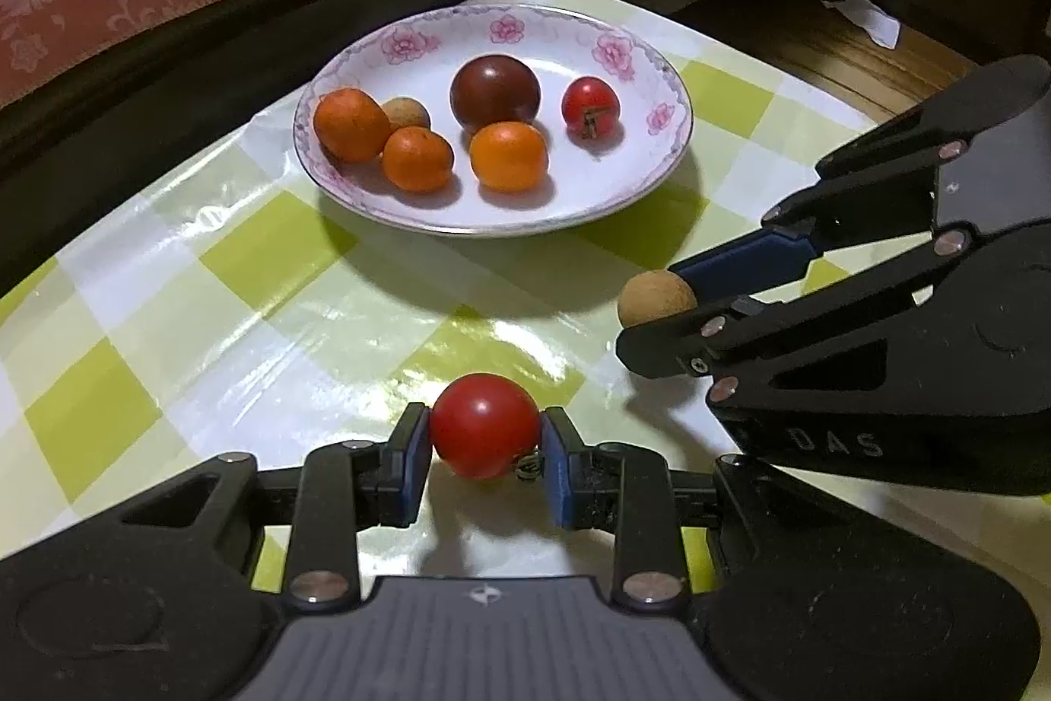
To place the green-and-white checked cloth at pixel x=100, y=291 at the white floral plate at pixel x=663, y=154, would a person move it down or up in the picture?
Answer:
Up
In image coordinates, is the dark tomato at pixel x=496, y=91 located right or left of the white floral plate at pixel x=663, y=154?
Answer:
Left
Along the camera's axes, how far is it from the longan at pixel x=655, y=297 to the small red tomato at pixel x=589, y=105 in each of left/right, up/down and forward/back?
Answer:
Left by 0in, up by 3in and forward by 3in
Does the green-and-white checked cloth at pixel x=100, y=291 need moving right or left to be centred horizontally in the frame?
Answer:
Right
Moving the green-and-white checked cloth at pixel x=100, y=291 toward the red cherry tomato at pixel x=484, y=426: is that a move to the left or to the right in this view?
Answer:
Right
